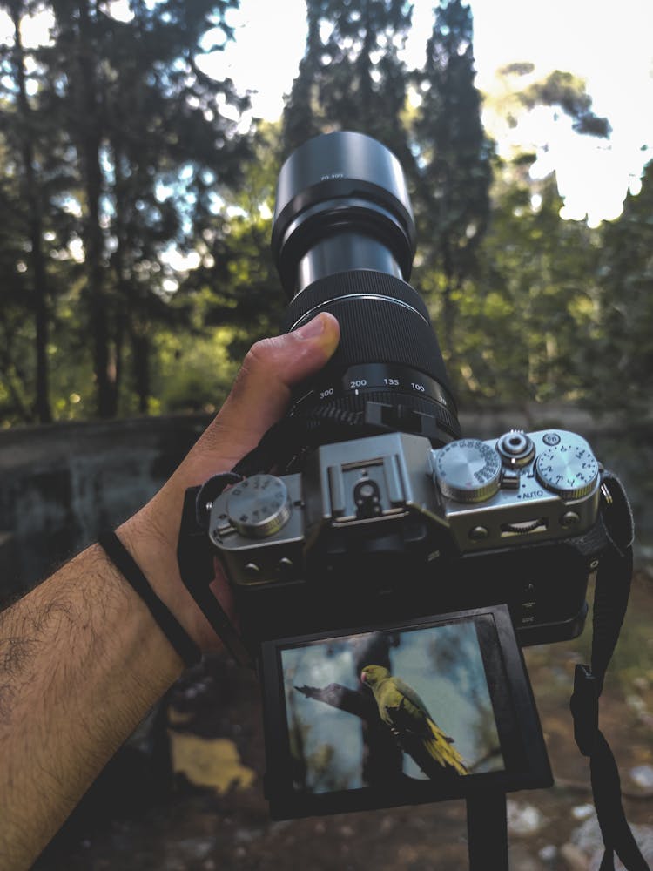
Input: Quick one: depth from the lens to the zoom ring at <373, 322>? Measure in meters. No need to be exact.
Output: 0.34
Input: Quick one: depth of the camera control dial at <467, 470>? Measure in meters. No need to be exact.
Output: 0.26
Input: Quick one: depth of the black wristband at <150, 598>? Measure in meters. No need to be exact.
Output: 0.33
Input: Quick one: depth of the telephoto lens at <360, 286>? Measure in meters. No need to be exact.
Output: 0.36
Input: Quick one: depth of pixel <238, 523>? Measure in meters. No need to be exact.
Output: 0.26
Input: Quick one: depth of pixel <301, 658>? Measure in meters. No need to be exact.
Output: 0.28
